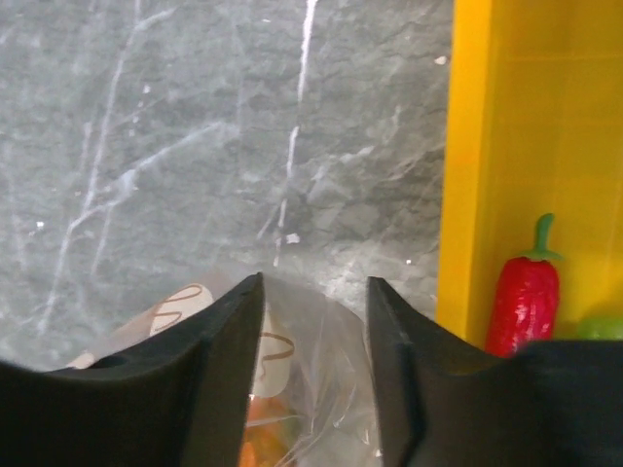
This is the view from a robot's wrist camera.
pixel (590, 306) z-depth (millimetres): 192
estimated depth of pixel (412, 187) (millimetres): 214
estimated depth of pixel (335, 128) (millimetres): 222
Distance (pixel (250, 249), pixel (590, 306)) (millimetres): 183
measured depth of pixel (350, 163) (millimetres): 224
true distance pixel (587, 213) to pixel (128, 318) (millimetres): 294
